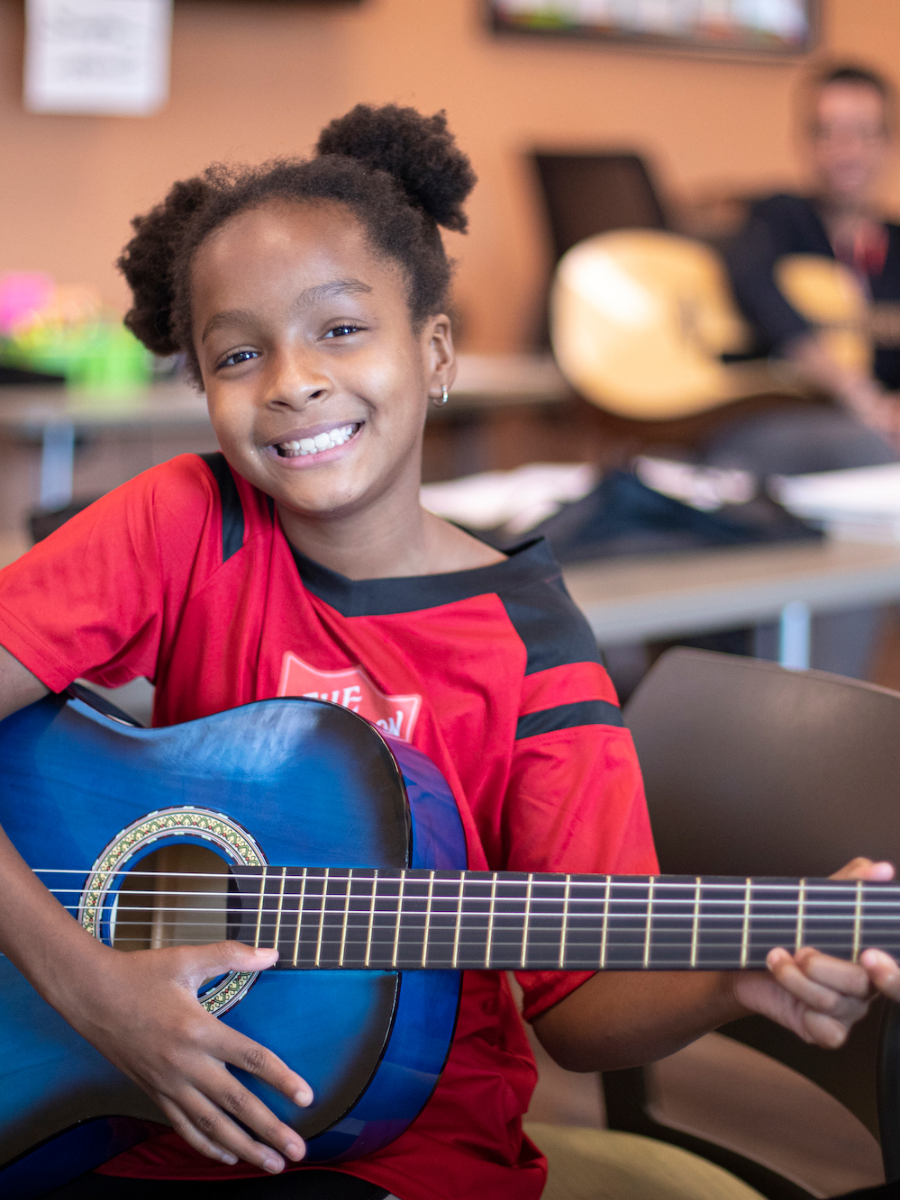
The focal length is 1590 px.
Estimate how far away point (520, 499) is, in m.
2.217
